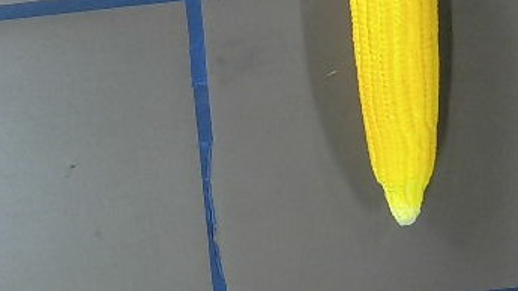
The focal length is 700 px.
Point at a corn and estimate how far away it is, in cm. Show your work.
Location: (394, 5)
Endpoints: (358, 78), (437, 78)
Size in pixels = 437 - 358 = 79 px
True size: about 4.7 cm
Distance = focal length * true size / size in pixels = 700 * 4.7 / 79 = 41.6 cm
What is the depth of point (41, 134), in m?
0.473
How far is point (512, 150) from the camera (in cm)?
47.7
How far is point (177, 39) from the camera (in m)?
0.457
